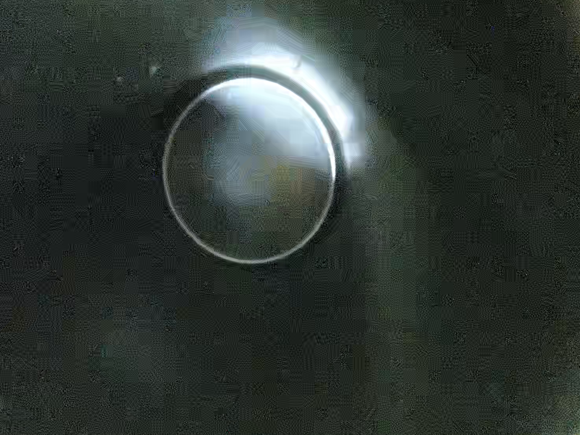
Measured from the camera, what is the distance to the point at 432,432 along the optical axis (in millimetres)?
61

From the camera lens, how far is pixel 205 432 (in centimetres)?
7.7

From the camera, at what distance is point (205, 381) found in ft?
0.218

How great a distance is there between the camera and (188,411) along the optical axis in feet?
0.247

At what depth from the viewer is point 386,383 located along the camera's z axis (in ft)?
0.196

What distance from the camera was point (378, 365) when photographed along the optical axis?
0.202ft
